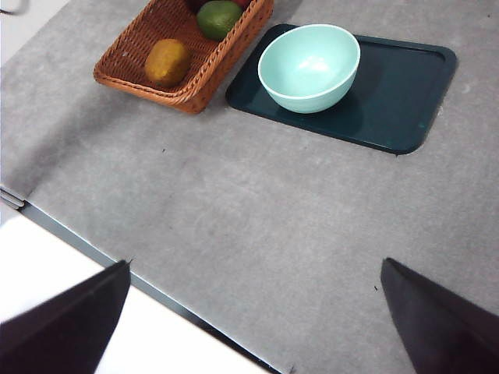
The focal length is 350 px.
### Calculate the distance from the bowl at x=307, y=68 to the tray at x=387, y=111. Give it in inches. Digits only.
4.8

### How much is the width of the fruit at x=168, y=60? Give it in inches. Digits only.
2.3

### Estimate the distance between the camera and the fruit at x=168, y=60. Give it in inches. Digits only.
19.8

### What's the camera depth reading for the tray at x=387, y=111? Give it in inches. Digits only.
16.5

